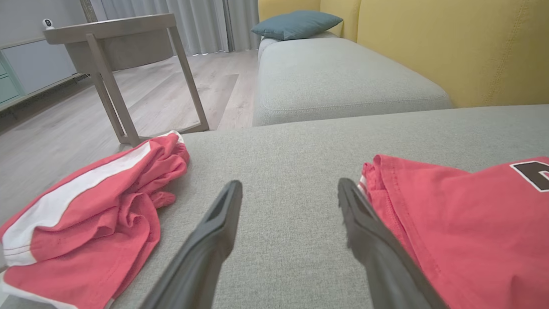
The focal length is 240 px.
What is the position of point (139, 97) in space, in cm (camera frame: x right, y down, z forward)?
(-109.3, -46.3, 203.9)

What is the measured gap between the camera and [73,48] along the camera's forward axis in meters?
0.864

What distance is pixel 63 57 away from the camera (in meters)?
2.216

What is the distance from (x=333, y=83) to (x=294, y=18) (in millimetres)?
1212

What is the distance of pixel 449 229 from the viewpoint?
0.191m

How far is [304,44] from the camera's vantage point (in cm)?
131.8

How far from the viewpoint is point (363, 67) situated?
31.80 inches

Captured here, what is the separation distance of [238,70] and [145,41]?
172.9cm

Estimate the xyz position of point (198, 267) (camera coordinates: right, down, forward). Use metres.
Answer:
(-0.021, 0.031, 0.066)

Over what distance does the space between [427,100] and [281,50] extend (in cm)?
80.4

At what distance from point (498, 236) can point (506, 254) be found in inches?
0.71

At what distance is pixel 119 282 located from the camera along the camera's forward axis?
212 millimetres

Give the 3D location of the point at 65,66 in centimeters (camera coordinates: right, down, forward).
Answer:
(-186.8, -78.8, 223.7)

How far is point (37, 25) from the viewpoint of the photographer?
230.9 cm

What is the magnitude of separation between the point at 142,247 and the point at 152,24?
2.980 ft

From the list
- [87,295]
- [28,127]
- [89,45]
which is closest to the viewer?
[87,295]

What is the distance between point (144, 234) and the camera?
250 mm

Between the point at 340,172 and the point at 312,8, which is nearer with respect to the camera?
the point at 340,172

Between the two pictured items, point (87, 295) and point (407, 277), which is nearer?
point (407, 277)

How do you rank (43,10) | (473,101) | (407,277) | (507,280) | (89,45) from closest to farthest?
(407,277), (507,280), (473,101), (89,45), (43,10)

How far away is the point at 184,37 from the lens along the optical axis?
11.492ft

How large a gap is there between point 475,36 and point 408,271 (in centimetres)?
80.1

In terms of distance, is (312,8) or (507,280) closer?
(507,280)
